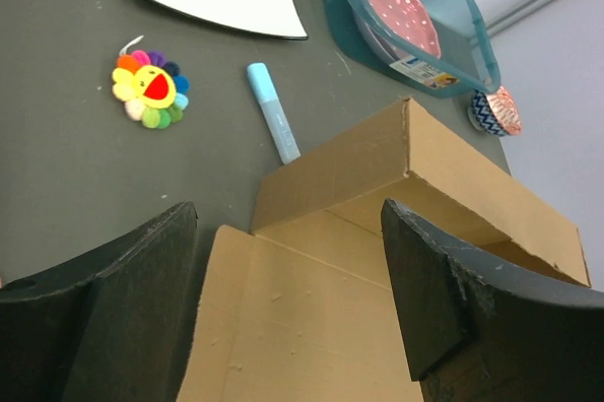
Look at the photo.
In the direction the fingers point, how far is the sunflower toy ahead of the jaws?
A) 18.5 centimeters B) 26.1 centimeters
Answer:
A
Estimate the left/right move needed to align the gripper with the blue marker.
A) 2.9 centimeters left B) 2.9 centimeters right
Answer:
A
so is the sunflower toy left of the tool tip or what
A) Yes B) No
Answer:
A
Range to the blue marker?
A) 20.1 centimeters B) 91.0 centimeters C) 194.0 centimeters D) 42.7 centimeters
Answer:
D
